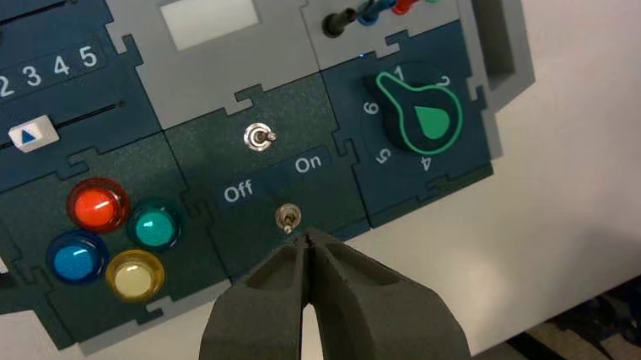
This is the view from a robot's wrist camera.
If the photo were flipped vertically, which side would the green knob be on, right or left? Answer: right
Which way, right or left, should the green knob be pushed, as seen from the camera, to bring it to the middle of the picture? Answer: left
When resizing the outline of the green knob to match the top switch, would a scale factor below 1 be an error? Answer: no
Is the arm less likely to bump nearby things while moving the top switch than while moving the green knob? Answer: yes
